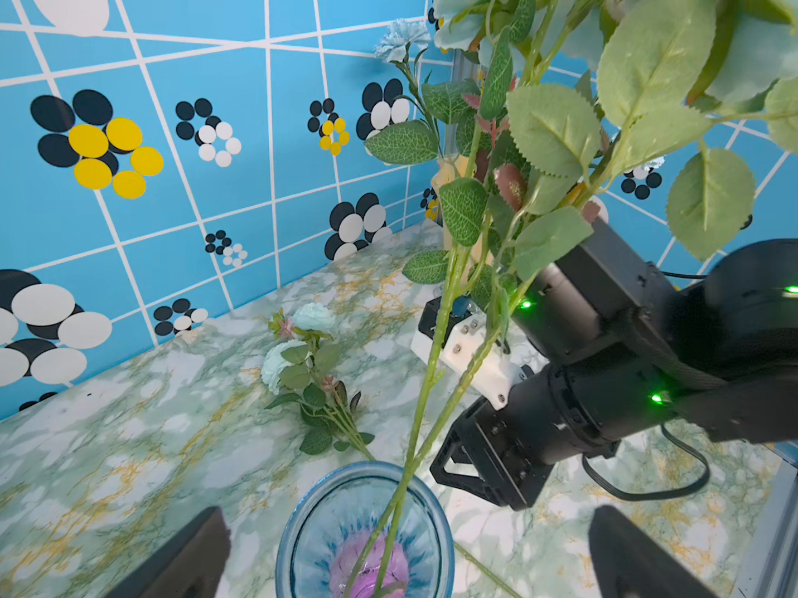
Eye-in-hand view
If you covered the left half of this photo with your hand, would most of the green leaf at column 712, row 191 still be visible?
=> yes
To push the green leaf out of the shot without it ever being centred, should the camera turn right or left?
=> left
